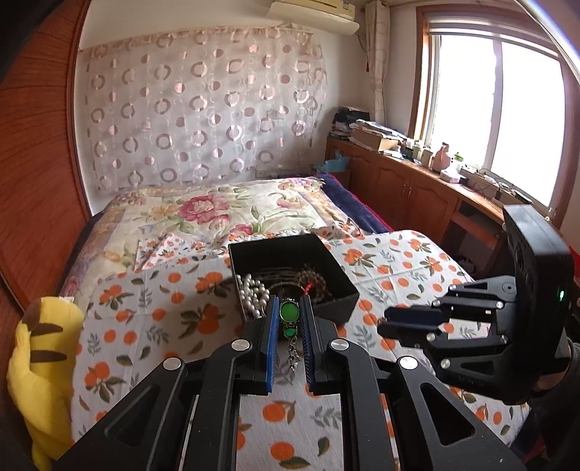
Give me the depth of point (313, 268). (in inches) It's roughly 12.8 in from the lens.
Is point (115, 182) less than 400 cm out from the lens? Yes.
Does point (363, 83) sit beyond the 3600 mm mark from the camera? No.
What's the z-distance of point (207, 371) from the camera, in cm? About 6.3 cm from the camera.
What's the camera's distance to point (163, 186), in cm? I'd say 177.4 cm.
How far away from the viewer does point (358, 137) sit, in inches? Its depth is about 69.7 in.
